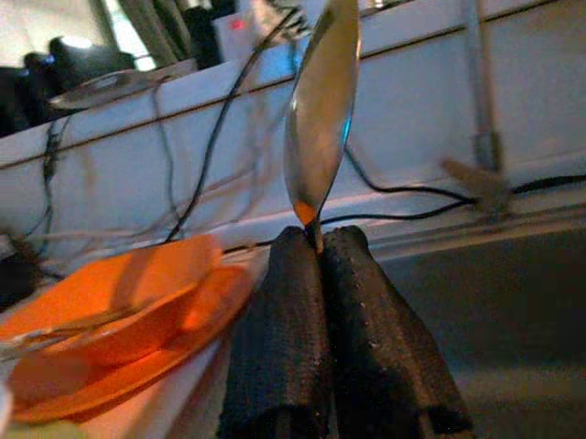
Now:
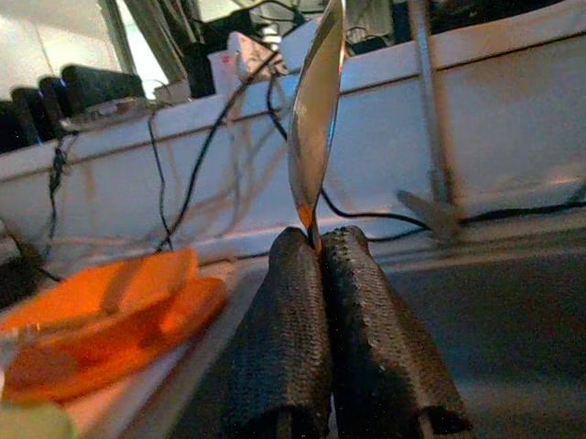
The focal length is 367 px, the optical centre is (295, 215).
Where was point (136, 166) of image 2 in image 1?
[140, 148]
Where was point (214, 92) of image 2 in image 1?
[224, 61]
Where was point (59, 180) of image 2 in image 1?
[53, 168]
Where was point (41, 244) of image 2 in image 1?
[37, 240]
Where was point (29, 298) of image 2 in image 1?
[28, 299]
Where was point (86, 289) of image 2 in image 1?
[93, 285]
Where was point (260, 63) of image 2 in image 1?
[272, 27]
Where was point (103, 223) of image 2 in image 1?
[104, 213]
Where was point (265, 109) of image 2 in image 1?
[284, 76]
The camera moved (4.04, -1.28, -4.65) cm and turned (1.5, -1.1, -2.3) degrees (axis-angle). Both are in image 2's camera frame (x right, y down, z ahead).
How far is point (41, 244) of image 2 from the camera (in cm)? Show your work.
In image 1: (37, 240)
Lens distortion: small
Without the rotation = (37, 240) rotated by (-1.5, 1.1, 2.3) degrees = (46, 239)
Disparity in x = 46 - 41 = 5 px, too small to triangulate
Depth: about 62.9 cm
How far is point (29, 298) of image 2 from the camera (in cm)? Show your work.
In image 1: (28, 299)
Lens distortion: small
Without the rotation = (28, 299) rotated by (-1.5, 1.1, 2.3) degrees = (34, 297)
Disparity in x = 34 - 29 = 5 px, too small to triangulate
Depth: about 59.5 cm
